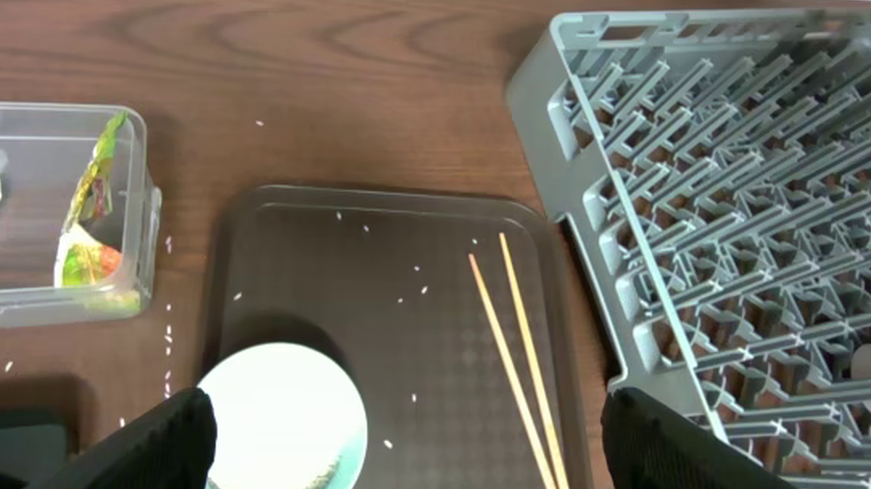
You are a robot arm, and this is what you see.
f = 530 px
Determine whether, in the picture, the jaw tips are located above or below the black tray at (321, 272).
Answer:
Below
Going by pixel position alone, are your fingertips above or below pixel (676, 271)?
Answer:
Below
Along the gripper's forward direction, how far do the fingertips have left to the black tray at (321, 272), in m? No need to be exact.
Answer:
0.30 m
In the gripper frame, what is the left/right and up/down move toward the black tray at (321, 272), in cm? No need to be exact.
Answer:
Left: 8 cm, down: 15 cm
